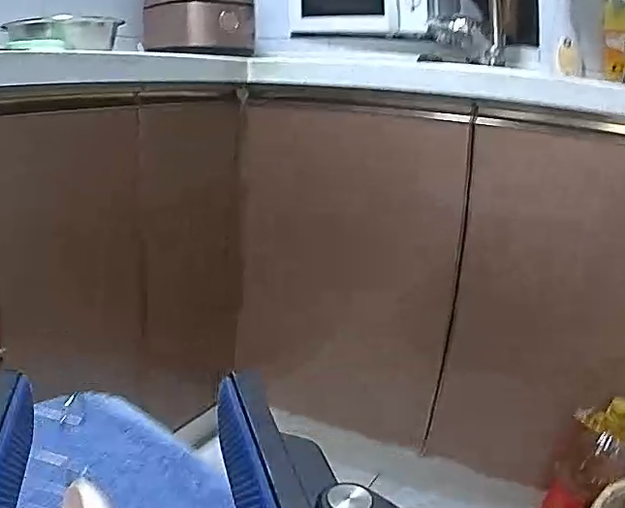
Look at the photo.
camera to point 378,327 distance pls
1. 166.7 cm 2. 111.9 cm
2

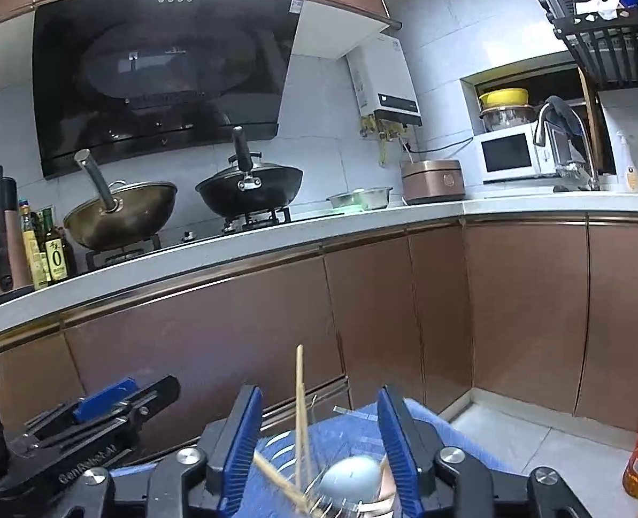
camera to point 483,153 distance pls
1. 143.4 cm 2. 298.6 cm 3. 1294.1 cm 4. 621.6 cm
1

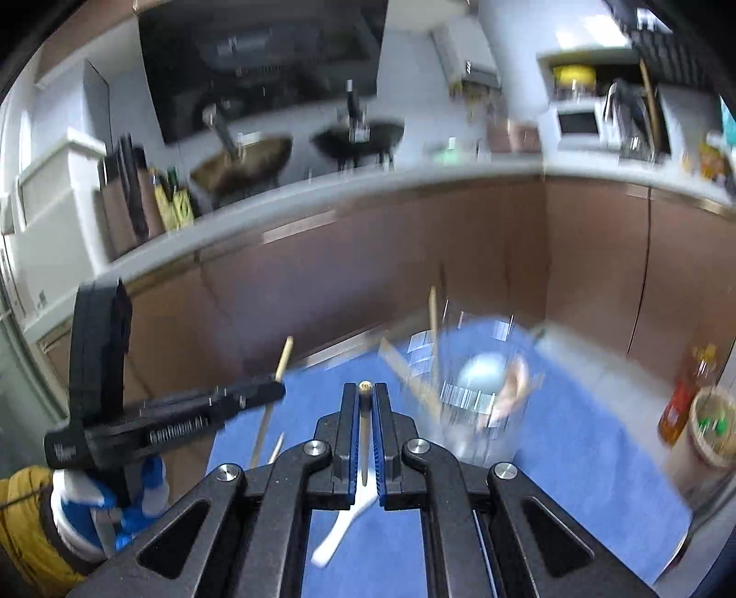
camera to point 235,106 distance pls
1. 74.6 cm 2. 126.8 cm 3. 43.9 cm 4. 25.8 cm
1

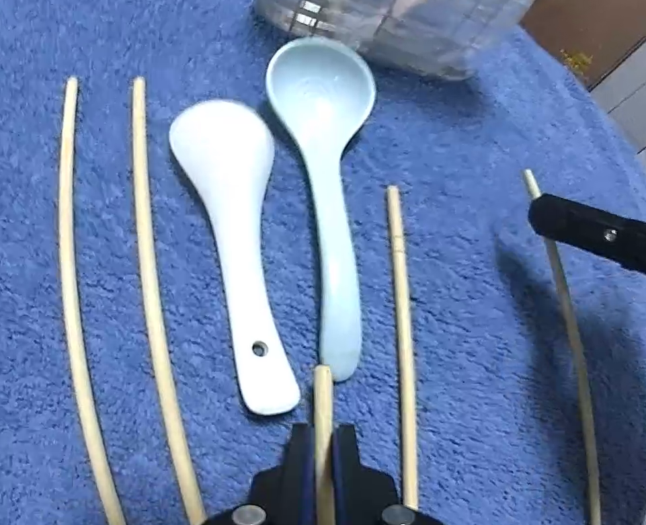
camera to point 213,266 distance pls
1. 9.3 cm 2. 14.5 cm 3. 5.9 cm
2

